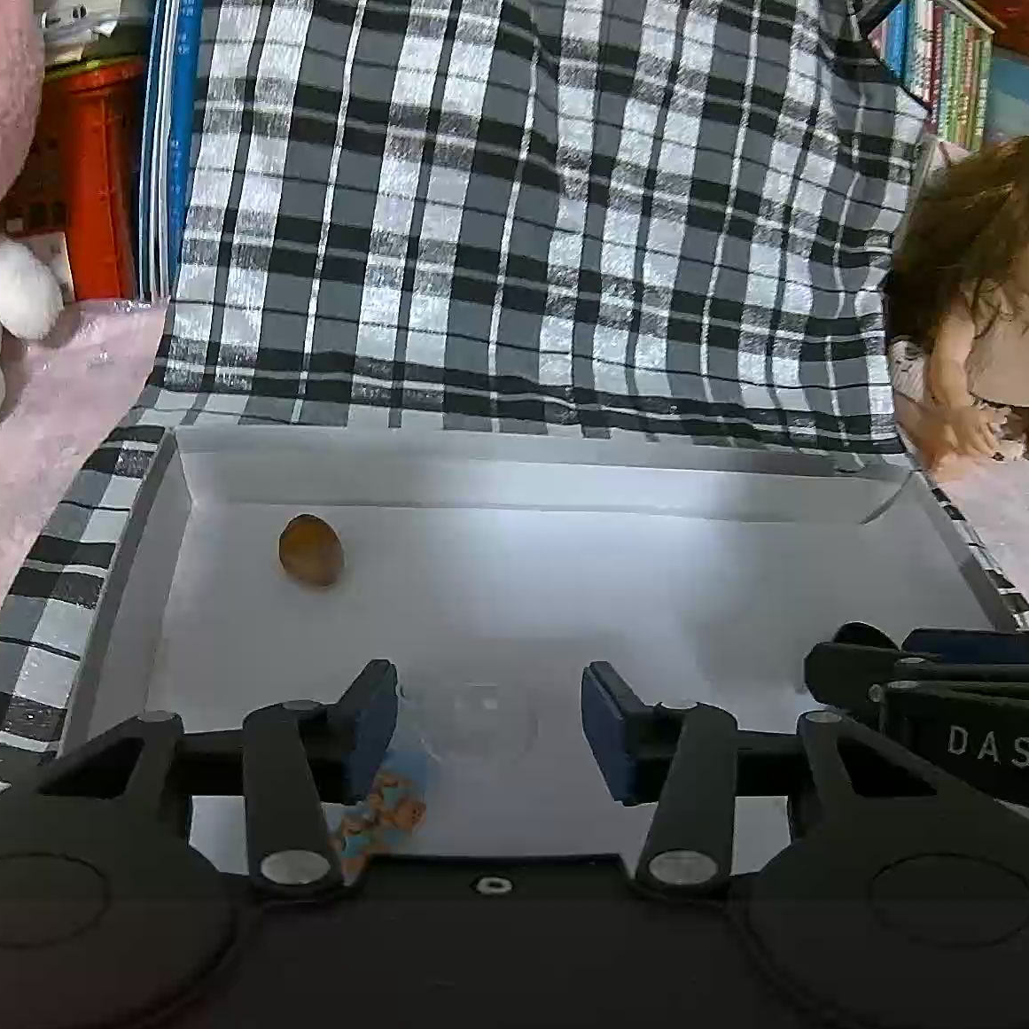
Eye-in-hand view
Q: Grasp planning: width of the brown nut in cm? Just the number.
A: 2.2
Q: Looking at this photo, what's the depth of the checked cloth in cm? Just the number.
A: 28.3
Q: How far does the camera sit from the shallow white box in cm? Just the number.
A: 24.1
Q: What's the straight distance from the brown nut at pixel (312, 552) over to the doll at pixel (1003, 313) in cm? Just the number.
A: 42.5
